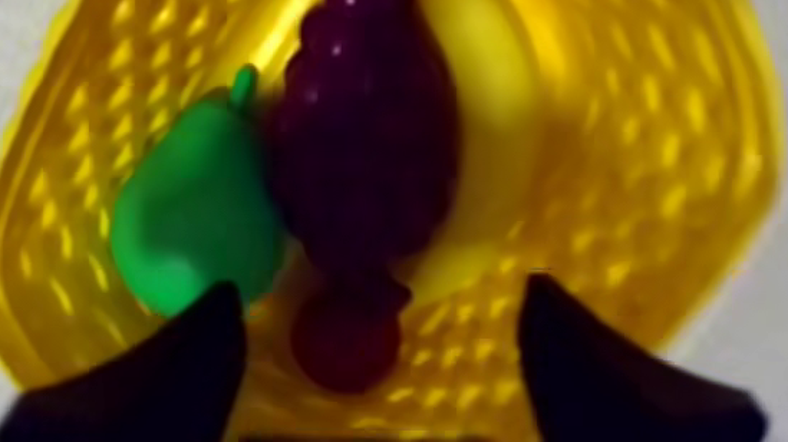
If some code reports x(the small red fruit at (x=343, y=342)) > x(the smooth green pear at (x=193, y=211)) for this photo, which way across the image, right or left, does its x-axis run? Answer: Right
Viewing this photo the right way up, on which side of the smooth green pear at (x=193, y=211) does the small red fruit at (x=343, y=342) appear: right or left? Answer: Right
